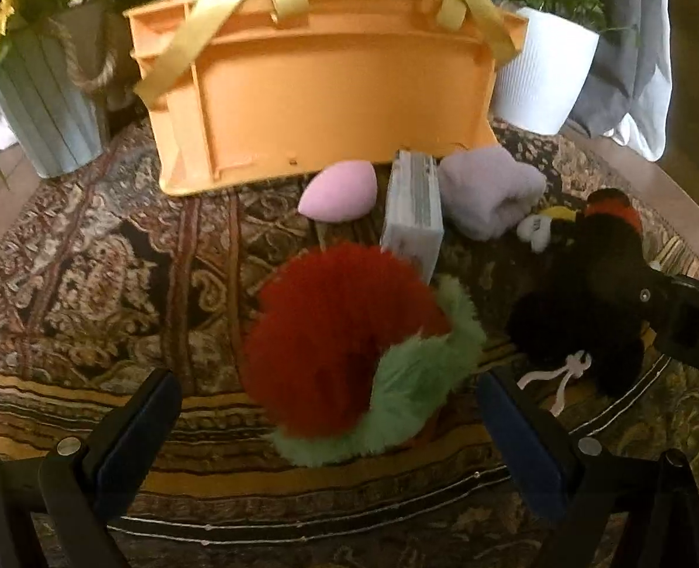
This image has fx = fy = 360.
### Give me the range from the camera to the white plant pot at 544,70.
Roughly 31.3 cm.

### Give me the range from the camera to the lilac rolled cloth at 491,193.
Roughly 20.1 cm.

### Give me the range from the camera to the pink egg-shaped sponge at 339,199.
Roughly 21.4 cm.

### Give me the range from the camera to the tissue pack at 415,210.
Roughly 16.2 cm.

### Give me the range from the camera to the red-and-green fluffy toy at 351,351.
Roughly 10.1 cm.

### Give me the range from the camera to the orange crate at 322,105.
Roughly 22.7 cm.

